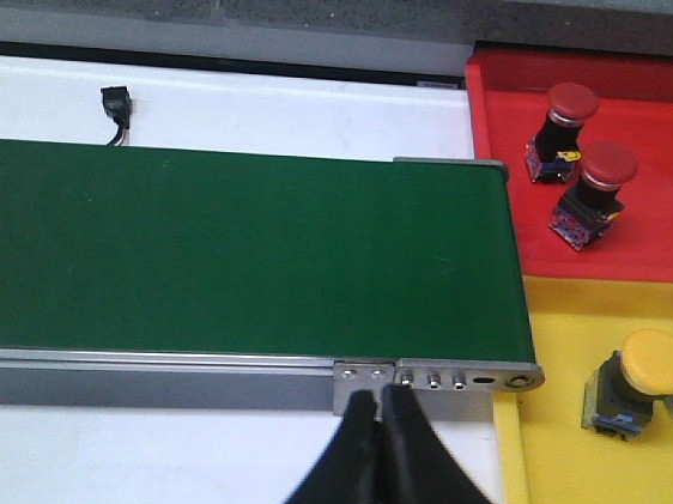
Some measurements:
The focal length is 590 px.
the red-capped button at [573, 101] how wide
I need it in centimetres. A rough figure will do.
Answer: 4 cm.
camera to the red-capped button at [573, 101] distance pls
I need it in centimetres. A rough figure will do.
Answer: 44 cm.
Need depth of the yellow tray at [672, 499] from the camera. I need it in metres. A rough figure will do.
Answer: 0.35 m.
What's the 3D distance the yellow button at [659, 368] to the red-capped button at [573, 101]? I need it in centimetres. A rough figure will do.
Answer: 22 cm.
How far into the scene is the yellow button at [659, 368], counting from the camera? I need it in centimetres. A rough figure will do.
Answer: 31 cm.
